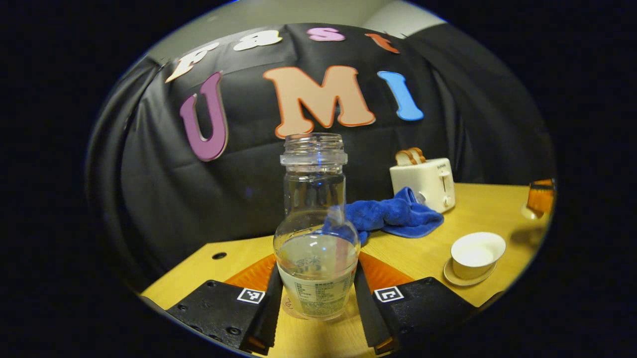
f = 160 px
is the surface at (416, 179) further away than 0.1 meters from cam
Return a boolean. True
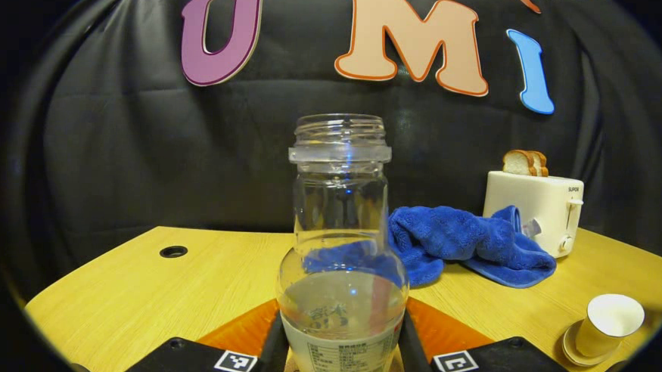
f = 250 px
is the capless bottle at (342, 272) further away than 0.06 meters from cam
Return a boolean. True
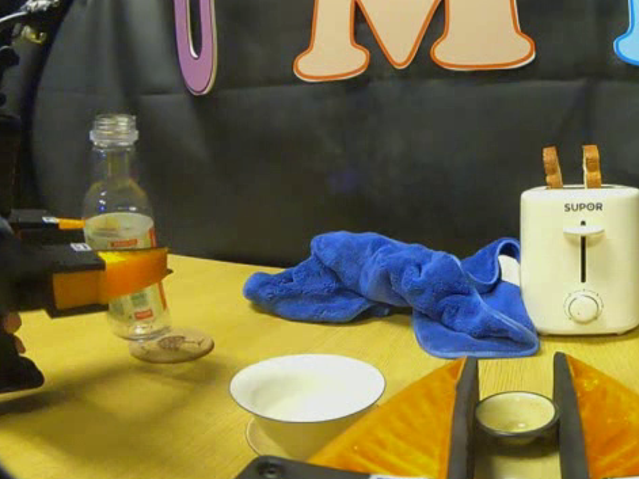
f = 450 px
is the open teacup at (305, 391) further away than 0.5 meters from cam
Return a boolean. False
